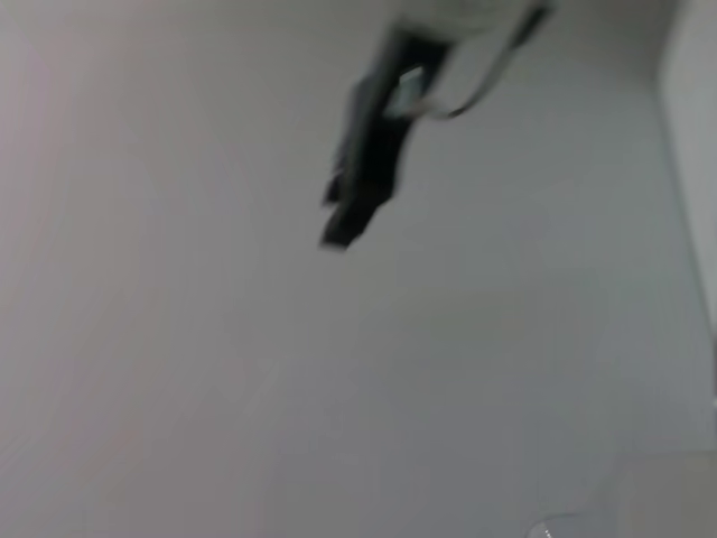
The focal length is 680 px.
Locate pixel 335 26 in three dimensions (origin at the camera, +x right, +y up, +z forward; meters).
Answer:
(-0.017, 0.264, 0.738)

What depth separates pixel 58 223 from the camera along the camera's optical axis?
643 mm

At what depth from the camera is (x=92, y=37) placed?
2.413 ft

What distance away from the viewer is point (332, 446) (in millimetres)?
550

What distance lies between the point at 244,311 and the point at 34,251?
0.673ft

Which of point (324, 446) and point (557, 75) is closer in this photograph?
point (324, 446)

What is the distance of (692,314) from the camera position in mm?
601

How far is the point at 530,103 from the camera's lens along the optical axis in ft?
2.275

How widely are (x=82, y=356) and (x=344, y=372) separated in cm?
22.3

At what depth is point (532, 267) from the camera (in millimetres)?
618

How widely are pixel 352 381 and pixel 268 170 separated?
0.744ft

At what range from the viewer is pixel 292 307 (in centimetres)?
60.3

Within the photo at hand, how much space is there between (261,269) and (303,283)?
0.040 m

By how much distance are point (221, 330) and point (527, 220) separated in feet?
0.977

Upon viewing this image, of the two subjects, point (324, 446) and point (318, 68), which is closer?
point (324, 446)

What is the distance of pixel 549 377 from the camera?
0.575 m

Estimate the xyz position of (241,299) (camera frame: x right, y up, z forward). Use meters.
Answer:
(-0.097, -0.025, 0.607)

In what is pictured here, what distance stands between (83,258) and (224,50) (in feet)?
0.875

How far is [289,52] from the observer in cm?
72.4

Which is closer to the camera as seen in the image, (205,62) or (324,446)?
(324,446)

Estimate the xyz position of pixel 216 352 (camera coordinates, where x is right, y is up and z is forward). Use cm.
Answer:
(-11.5, -6.9, 58.5)
